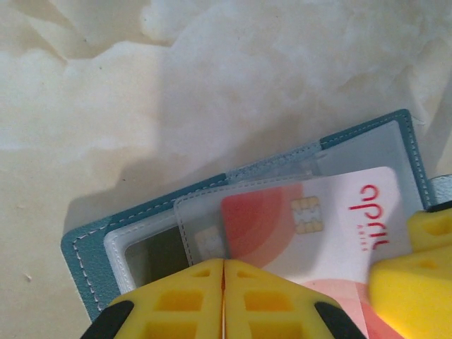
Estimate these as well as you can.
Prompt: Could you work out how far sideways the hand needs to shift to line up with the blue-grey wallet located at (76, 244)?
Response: 4.6 centimeters to the left

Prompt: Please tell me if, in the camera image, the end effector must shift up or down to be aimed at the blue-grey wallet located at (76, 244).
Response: Up

